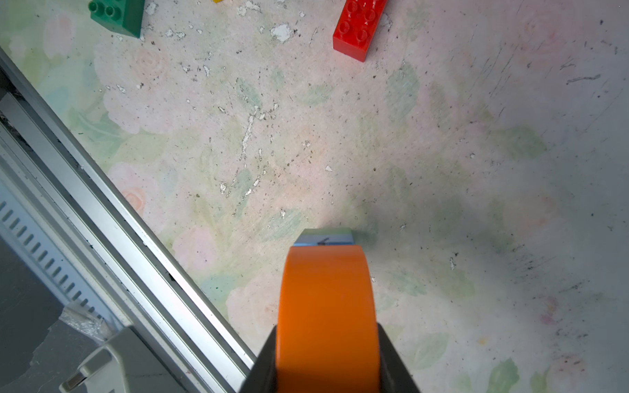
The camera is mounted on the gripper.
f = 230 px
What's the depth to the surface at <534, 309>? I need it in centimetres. The surface at <534, 309> lies at roughly 22 cm from the camera.
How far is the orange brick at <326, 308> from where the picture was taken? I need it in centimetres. Measured from the camera, the orange brick at <326, 308> is 8 cm away.
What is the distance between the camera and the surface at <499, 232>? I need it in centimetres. Along the camera's viewing axis, the surface at <499, 232> is 22 cm out.
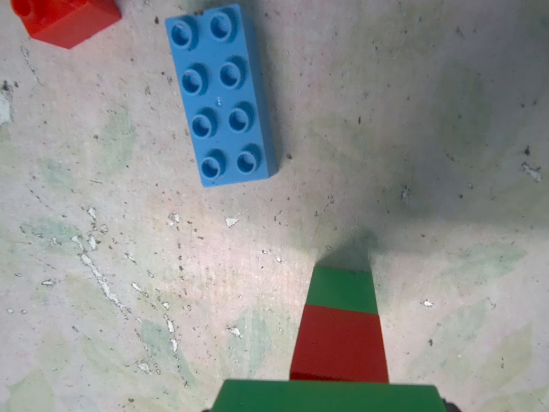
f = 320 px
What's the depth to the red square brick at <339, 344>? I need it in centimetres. The red square brick at <339, 344> lies at roughly 11 cm from the camera.
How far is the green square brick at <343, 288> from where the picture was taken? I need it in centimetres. Measured from the camera, the green square brick at <343, 288> is 15 cm away.
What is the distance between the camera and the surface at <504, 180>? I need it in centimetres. Along the camera's viewing axis, the surface at <504, 180> is 14 cm out.
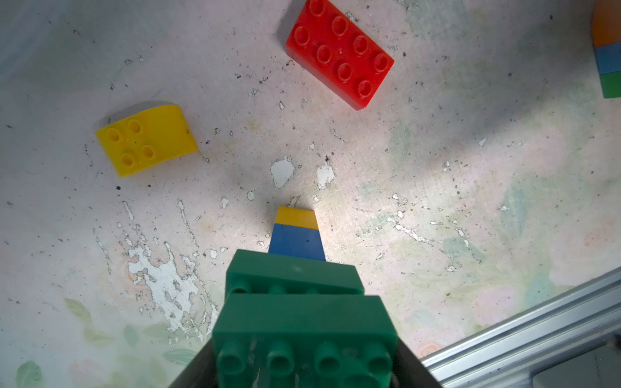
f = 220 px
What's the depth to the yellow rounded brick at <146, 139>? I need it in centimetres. The yellow rounded brick at <146, 139> lies at roughly 15 cm from the camera.
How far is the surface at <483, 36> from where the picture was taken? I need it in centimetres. Measured from the camera, the surface at <483, 36> is 15 cm away.
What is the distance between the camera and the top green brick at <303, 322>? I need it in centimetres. Along the camera's viewing axis, the top green brick at <303, 322> is 7 cm out.
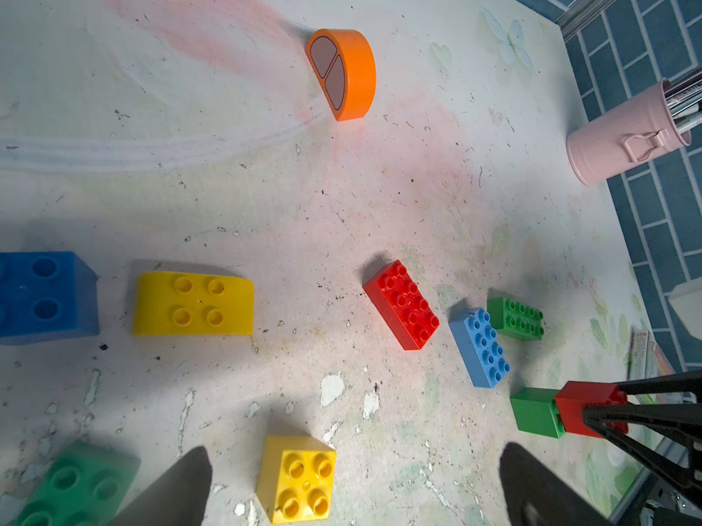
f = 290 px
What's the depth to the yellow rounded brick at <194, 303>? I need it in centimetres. The yellow rounded brick at <194, 303> lies at roughly 16 cm from the camera.
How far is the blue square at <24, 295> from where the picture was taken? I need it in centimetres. Measured from the camera, the blue square at <24, 295> is 12 cm away.
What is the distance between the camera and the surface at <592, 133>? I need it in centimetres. Along the camera's viewing axis, the surface at <592, 133> is 47 cm out.
